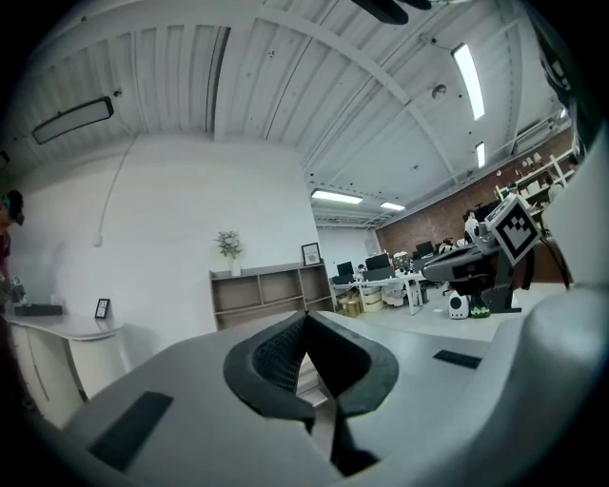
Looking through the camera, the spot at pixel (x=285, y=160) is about 167.2 cm away.
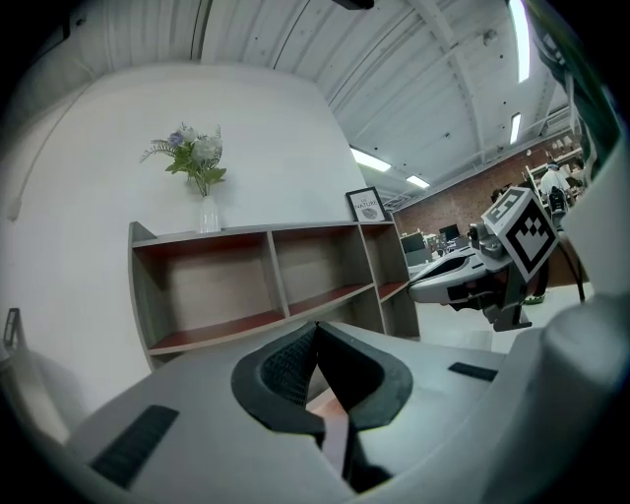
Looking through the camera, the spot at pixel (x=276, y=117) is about 64.1 cm away.
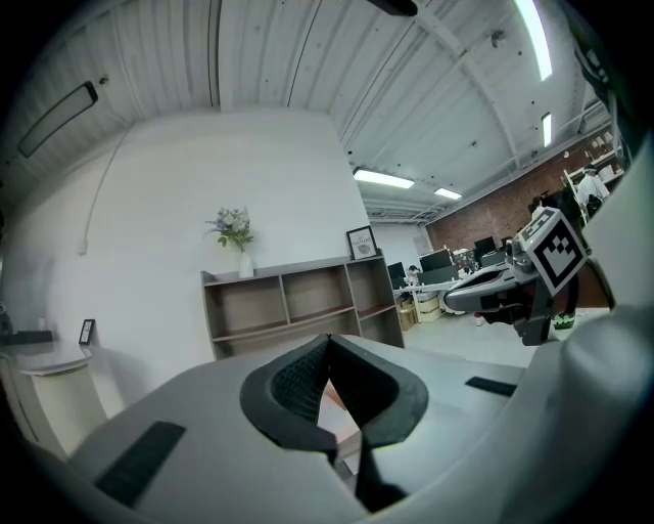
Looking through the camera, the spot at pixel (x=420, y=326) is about 261.8 cm away.
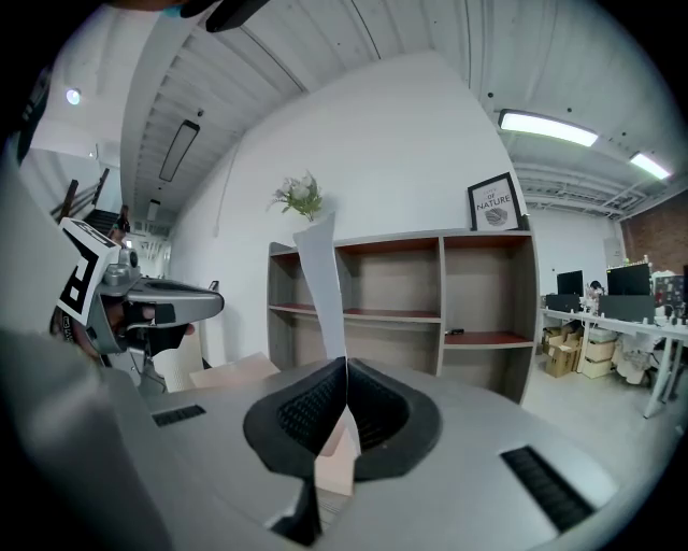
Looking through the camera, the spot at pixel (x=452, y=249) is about 47.2 cm away.
